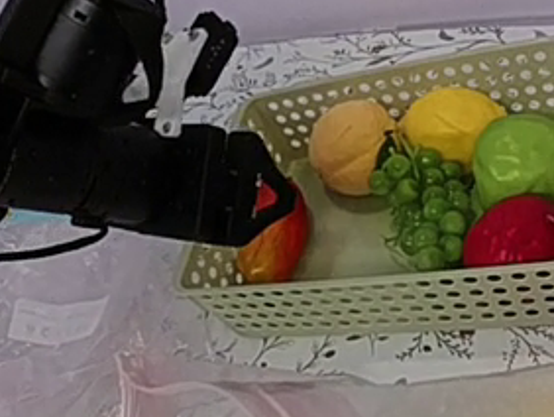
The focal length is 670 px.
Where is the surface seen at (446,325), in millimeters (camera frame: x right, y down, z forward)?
(115, 79, 440)

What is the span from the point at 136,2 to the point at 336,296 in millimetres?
231

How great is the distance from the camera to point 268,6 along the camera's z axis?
79.4 centimetres

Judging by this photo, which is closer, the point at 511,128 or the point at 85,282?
the point at 511,128

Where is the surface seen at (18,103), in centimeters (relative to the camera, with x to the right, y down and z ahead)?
(-12.0, -4.9, 29.2)

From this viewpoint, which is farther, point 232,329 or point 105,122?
point 232,329

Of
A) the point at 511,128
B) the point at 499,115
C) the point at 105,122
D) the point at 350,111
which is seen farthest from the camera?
the point at 350,111

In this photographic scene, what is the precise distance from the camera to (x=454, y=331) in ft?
1.470

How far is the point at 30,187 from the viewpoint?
31.0cm

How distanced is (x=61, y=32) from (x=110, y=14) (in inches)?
0.92

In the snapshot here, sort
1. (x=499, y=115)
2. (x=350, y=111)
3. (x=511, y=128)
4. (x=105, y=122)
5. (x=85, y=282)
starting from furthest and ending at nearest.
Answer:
(x=85, y=282), (x=350, y=111), (x=499, y=115), (x=511, y=128), (x=105, y=122)

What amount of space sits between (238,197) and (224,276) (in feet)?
0.504

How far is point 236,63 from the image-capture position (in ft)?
2.719

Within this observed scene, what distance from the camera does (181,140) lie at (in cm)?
38.0

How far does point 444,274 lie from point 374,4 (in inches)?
16.76

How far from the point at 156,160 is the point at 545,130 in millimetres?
258

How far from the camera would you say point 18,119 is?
29.4 centimetres

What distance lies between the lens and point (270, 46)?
32.32 inches

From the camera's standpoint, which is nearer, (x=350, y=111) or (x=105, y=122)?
(x=105, y=122)

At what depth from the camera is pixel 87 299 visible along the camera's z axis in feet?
1.834

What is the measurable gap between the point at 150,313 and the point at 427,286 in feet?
0.845

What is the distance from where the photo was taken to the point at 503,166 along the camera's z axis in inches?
16.98

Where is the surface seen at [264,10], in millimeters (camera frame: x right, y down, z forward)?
(-17, -244, 805)
